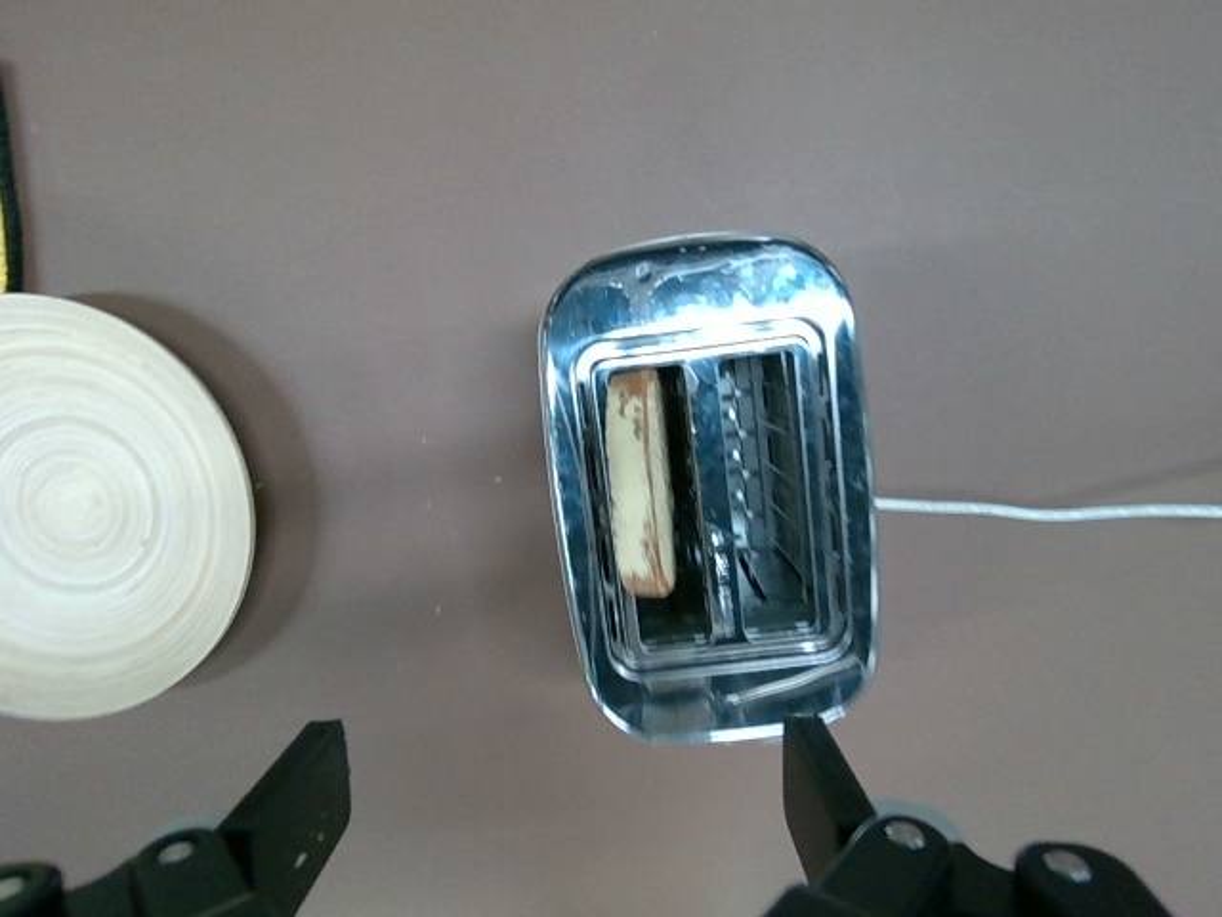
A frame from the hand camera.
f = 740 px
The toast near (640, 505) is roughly 2.7 cm across.
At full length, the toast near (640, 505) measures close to 10.3 cm.
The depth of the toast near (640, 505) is 33.3 cm.
